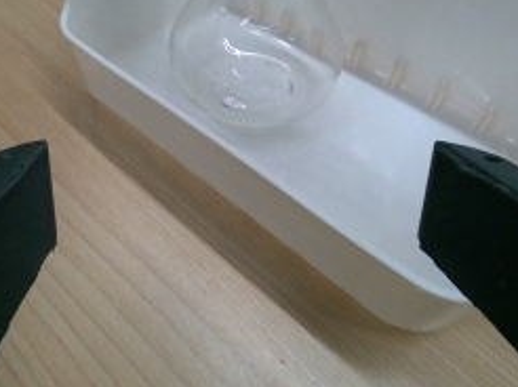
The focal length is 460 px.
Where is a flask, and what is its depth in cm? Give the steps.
Location: (255, 38)
Opposite edges: (186, 6), (325, 6)
Size in the image = 325 - 186 = 139 px
Real size: about 7.0 cm
Distance = focal length * real size / size in the image = 460 * 7.0 / 139 = 23.2 cm
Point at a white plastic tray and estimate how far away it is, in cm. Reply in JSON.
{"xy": [493, 59], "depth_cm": 21.7}
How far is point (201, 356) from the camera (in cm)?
17.2
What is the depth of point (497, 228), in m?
0.08
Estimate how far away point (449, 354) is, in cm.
17.0
